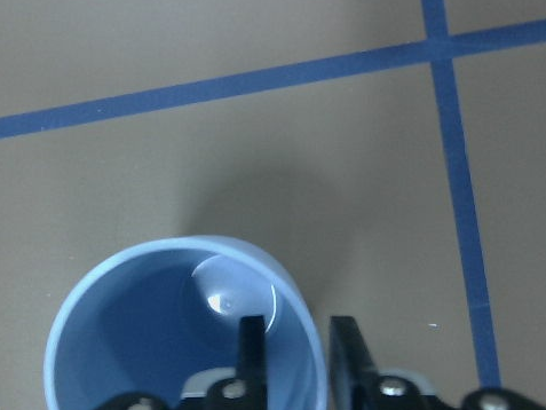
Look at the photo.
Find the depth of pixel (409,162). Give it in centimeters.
24.5 centimeters

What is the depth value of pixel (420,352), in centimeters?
24.7 centimeters

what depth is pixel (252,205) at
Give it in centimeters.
24.8 centimeters

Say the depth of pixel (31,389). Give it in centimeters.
25.5 centimeters

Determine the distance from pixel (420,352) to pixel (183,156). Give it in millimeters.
142 millimeters

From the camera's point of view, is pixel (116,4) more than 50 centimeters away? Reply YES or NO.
NO

